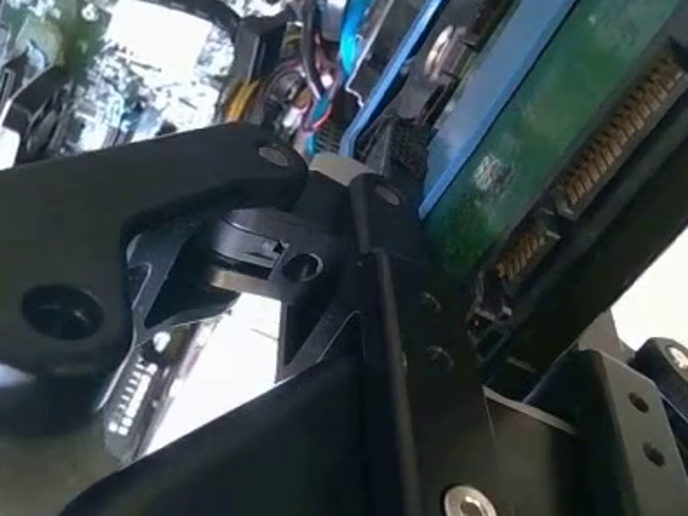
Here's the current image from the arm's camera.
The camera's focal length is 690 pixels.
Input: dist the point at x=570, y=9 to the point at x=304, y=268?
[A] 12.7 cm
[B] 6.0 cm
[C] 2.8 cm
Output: B
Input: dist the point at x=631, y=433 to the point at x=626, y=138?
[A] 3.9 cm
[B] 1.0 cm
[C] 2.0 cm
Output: A
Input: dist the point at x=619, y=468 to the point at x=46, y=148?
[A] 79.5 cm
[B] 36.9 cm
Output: B
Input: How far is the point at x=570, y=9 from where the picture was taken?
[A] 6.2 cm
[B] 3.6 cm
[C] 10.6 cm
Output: C
